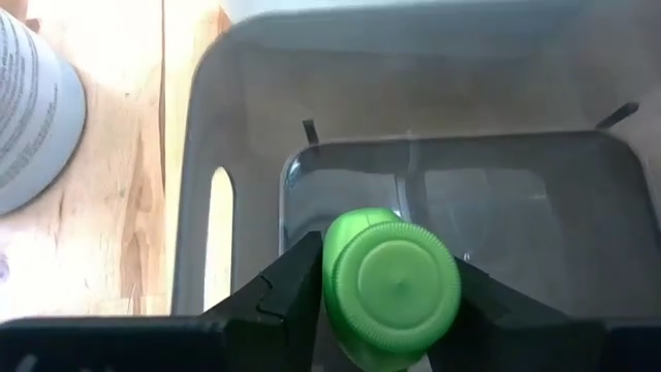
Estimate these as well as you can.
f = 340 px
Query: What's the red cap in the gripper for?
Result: The cap is green, not red.
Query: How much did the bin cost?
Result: Can't tell from the photo.
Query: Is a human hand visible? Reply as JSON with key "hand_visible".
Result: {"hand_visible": false}
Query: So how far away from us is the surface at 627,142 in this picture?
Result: approximately 163 mm
